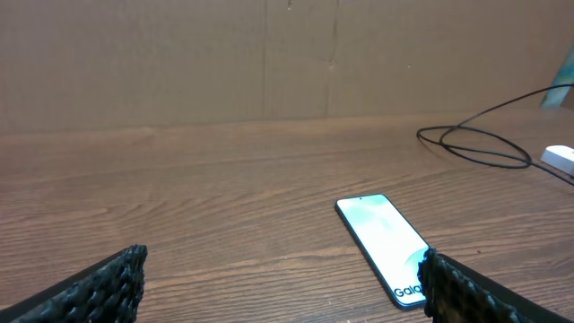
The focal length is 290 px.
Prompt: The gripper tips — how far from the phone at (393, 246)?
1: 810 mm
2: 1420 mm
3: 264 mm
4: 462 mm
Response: 3: 264 mm

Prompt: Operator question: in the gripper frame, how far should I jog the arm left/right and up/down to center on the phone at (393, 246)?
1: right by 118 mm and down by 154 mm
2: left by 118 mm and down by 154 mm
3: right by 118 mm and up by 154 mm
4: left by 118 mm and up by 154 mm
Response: 1: right by 118 mm and down by 154 mm

